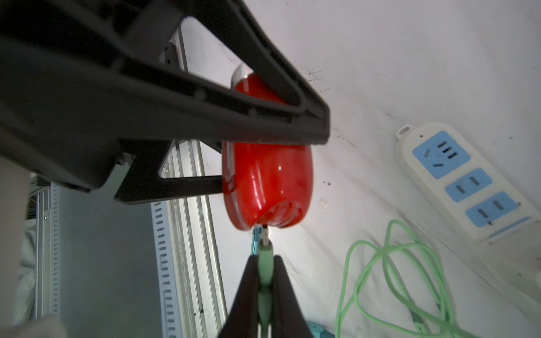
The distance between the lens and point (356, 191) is 23.5 cm.
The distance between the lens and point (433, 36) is 22.1 cm.
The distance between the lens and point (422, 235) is 20.6 cm.
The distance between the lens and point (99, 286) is 40.3 cm.
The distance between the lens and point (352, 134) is 24.3 cm.
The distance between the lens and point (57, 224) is 49.1 cm.
